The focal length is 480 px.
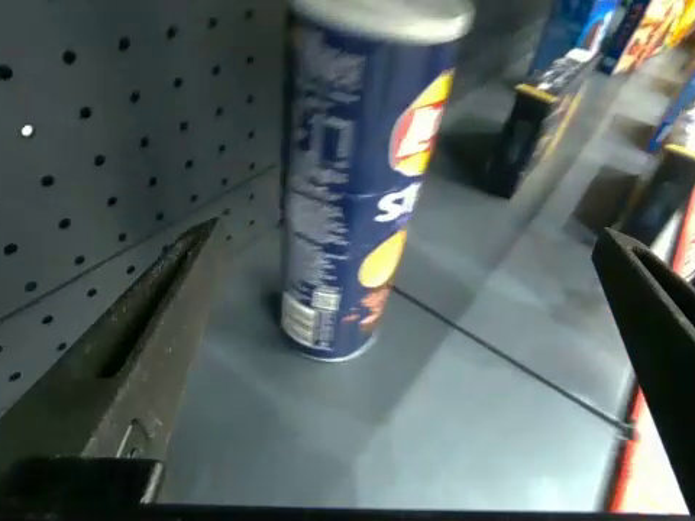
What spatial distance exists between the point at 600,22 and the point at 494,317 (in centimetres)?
47.2

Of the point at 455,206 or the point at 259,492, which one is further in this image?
the point at 455,206

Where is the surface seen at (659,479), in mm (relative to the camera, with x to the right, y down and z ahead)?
(187, 132, 270)

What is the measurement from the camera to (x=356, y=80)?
0.180 m

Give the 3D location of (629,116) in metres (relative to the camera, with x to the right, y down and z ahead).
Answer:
(0.395, -0.202, 0.641)

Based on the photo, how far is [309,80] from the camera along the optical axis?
0.188m

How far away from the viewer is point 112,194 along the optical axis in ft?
0.808

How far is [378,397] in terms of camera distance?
275 mm

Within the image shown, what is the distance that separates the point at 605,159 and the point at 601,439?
1.228ft

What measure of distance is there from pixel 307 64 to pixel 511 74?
0.542 meters

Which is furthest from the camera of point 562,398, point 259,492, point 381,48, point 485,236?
point 485,236

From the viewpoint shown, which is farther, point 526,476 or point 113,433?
point 526,476

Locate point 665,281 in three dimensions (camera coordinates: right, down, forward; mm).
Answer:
(71, 5, 101)

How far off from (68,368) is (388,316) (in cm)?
25.2

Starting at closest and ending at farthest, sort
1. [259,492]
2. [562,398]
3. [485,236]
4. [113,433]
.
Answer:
[113,433], [259,492], [562,398], [485,236]

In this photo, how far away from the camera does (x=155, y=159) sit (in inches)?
10.13

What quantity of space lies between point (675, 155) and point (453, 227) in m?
0.186

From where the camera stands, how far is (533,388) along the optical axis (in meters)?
0.301

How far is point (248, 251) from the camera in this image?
1.139ft

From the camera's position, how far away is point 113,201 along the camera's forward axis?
0.251 m

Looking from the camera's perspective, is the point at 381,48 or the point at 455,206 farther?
the point at 455,206

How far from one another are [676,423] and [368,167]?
0.147 meters

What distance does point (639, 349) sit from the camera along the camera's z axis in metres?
0.100
